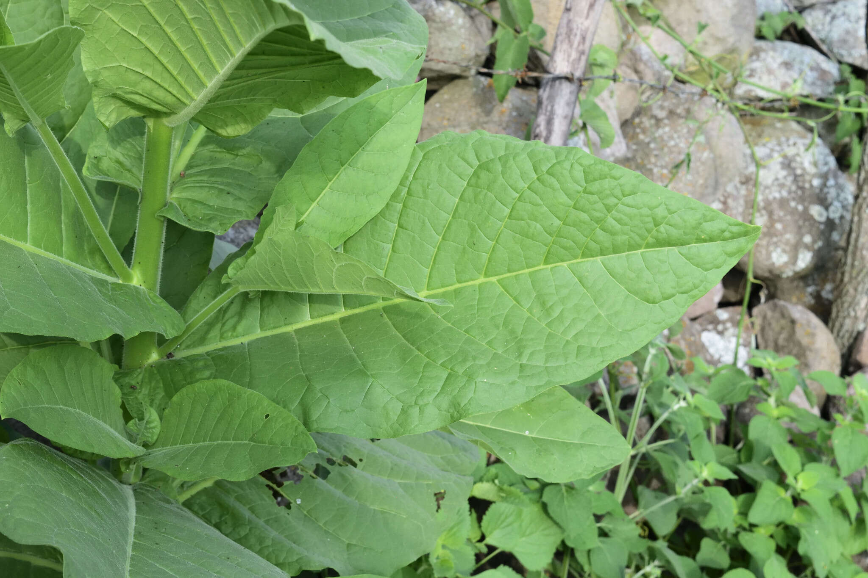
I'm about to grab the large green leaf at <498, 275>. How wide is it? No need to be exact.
Roughly 7 in.
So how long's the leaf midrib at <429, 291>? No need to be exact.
Roughly 16 in.
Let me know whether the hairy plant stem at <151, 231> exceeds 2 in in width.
No.
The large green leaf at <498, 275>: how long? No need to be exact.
Roughly 16 in.
